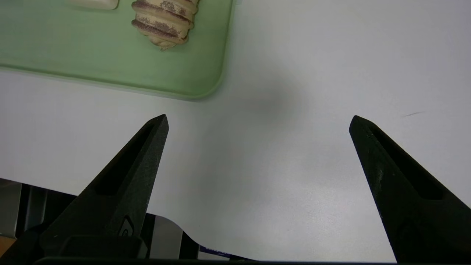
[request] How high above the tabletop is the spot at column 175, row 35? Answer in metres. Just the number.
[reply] 0.027
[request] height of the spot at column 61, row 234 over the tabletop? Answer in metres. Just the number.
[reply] 0.212
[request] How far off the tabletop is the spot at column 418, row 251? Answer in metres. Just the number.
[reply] 0.189
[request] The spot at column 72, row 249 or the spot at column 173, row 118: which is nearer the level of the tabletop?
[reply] spot at column 173, row 118
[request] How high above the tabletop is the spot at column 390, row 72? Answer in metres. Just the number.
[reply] 0.000
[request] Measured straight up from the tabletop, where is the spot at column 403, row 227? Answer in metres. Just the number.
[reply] 0.182
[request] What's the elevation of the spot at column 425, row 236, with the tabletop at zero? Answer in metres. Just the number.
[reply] 0.192
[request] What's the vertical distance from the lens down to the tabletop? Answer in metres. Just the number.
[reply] 0.264
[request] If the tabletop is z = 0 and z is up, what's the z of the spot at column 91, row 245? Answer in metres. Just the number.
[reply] 0.216
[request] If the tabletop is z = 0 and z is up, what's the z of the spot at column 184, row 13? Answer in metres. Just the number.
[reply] 0.029
